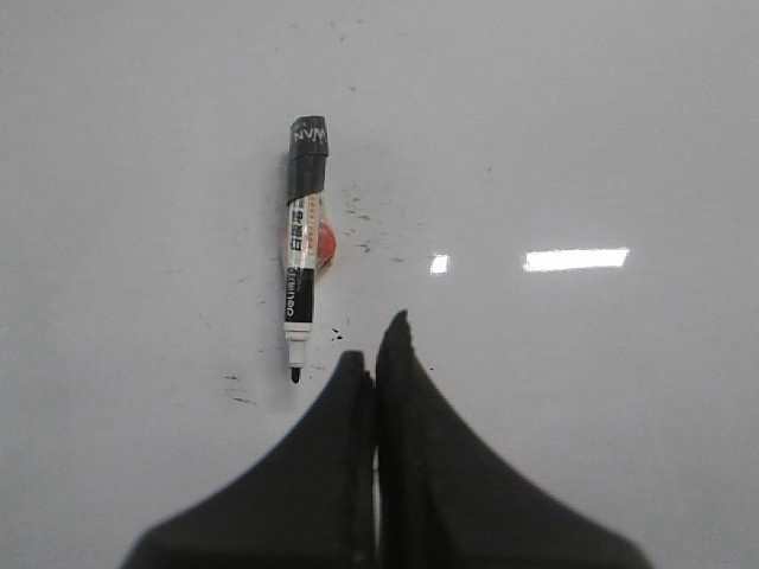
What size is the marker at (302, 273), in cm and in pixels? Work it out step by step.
Real span ≈ 14.1 cm
Opposite edges: (297, 382), (310, 117)
Span in pixels = √((310 − 297)² + (382 − 117)²) = 265 px
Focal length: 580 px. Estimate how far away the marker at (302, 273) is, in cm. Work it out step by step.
Depth = focal length × real span / span in pixels = 580 × 14.1 / 265 = 30.9 cm
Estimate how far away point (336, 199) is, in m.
0.33
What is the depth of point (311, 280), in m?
0.30
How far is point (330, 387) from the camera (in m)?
0.11
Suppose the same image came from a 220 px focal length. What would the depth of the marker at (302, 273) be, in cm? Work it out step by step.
Depth = focal length × real span / span in pixels = 220 × 14.1 / 265 = 11.7 cm
